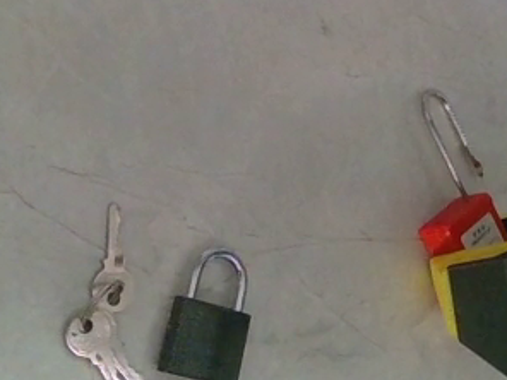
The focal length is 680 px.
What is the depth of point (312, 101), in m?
0.32
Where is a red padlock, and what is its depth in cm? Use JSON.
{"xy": [470, 223], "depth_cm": 32.8}
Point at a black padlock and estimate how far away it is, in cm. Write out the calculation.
Location: (208, 334)
Edge pixels: (196, 379), (225, 249)
Size in the image = √((225 − 196)² + (379 − 249)²) = 133 px
Real size ≈ 5.1 cm
Distance = focal length × real size ÷ size in the image = 680 × 5.1 ÷ 133 = 26.1 cm
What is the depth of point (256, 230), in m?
0.29
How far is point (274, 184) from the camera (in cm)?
29.8
